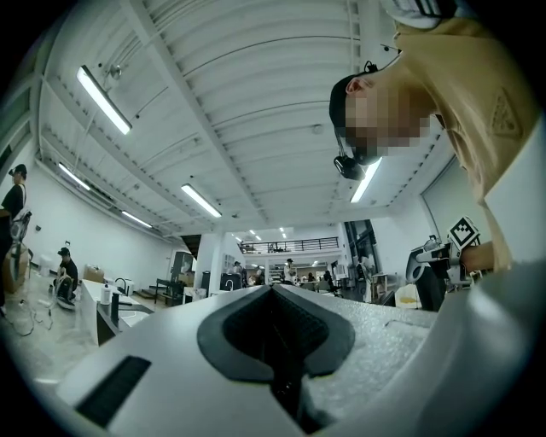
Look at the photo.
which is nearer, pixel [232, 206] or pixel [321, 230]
pixel [232, 206]
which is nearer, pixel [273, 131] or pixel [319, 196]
pixel [273, 131]
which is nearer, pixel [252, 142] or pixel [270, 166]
pixel [252, 142]
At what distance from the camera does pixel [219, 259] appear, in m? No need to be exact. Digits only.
3.8
